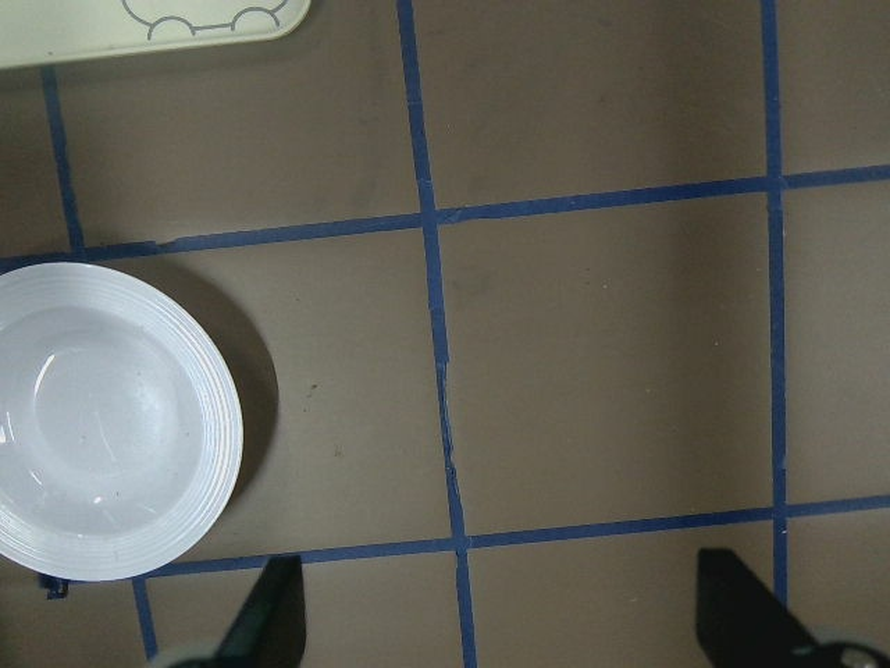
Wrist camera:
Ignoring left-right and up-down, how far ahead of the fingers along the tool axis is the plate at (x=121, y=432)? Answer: approx. 30.2 cm
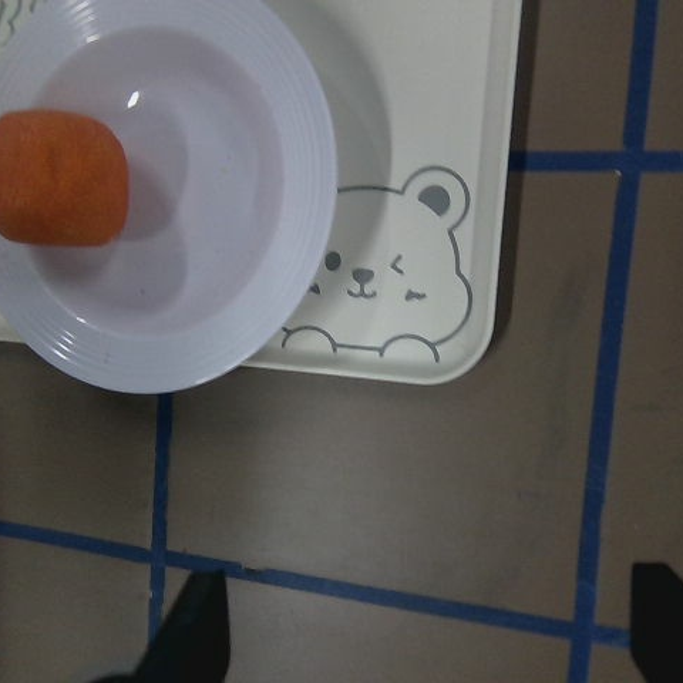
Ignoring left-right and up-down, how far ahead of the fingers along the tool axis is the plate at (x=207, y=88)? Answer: approx. 20.6 cm
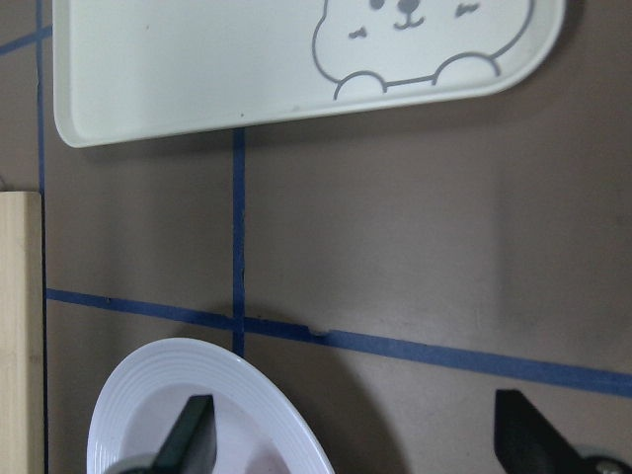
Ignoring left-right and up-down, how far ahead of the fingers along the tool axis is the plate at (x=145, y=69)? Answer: approx. 18.9 cm
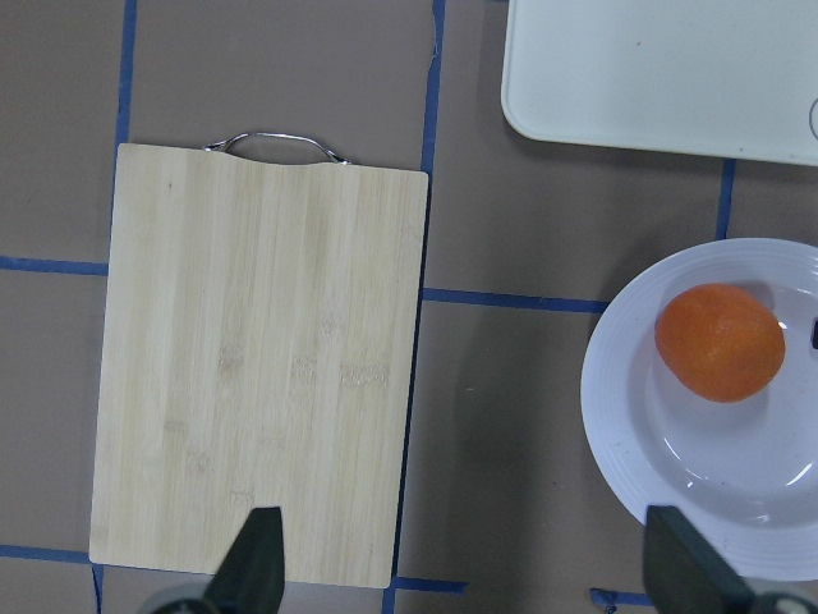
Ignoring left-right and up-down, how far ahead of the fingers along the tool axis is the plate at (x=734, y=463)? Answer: approx. 31.6 cm
